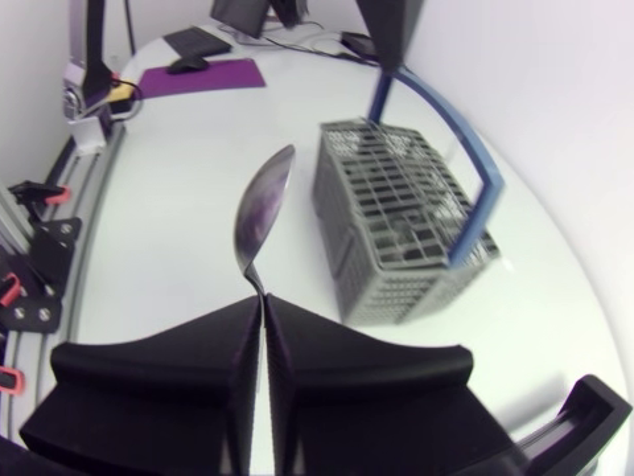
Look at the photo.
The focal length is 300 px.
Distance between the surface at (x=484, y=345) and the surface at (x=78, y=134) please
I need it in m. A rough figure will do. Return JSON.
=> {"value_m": 0.68}
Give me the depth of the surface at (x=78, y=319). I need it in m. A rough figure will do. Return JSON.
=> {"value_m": 0.26}
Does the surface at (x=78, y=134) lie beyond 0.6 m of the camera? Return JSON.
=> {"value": false}
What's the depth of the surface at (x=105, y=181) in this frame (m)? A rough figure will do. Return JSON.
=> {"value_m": 0.37}
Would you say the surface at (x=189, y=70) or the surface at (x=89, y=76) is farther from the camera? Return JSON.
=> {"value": "surface at (x=189, y=70)"}
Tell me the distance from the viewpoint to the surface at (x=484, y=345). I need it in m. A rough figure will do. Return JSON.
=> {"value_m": 0.33}
